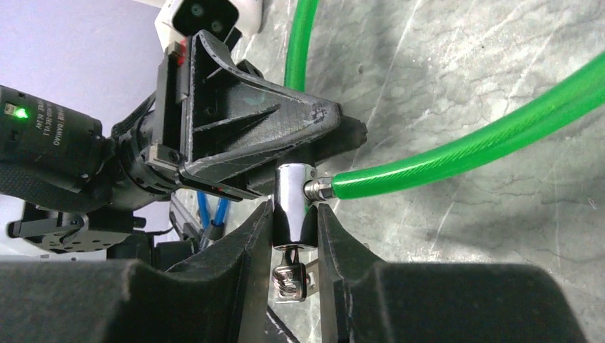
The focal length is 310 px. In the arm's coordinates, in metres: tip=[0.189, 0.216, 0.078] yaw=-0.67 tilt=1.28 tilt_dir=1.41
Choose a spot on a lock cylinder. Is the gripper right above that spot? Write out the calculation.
Lock cylinder: at (289, 187)
Spot straight below the gripper: (393, 208)
Offset right in the picture ~ 0.008 m, after correcting for the viewing angle (in raw pixels, the point is left of the landing spot)
Offset up in the picture ~ 0.010 m
Picture right, in the arm's axes = (cos(yaw), sin(yaw)) = (cos(-0.67), sin(-0.67)) = (0.784, -0.621)
Picture up, in the arm's axes = (-sin(yaw), cos(yaw)) = (0.621, 0.784)
Move = offset right * picture right + offset up * picture up = 0.008 * (0.784, -0.621) + 0.010 * (0.621, 0.784) = (0.012, 0.003) m
Goal = tip + move = (0.189, 0.216) + (0.012, 0.003) = (0.201, 0.219) m
Distance to move = sqrt(0.012**2 + 0.003**2) = 0.012 m
Lined up (within 0.02 m)? 0.012 < 0.02, so yes
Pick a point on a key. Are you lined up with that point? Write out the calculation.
Key: at (289, 281)
Spot straight below the gripper: (393, 208)
Offset right in the picture ~ 0.016 m, after correcting for the viewing angle (in raw pixels, the point is left of the landing spot)
Offset up in the picture ~ -0.030 m
Picture right, in the arm's axes = (cos(yaw), sin(yaw)) = (cos(-0.67), sin(-0.67)) = (0.784, -0.621)
Picture up, in the arm's axes = (-sin(yaw), cos(yaw)) = (0.621, 0.784)
Move = offset right * picture right + offset up * picture up = 0.016 * (0.784, -0.621) + (-0.030) * (0.621, 0.784) = (-0.006, -0.033) m
Goal = tip + move = (0.189, 0.216) + (-0.006, -0.033) = (0.183, 0.183) m
Distance to move = sqrt((-0.006)**2 + (-0.033)**2) = 0.034 m
Lined up (within 0.02 m)? 0.034 >= 0.02, so no
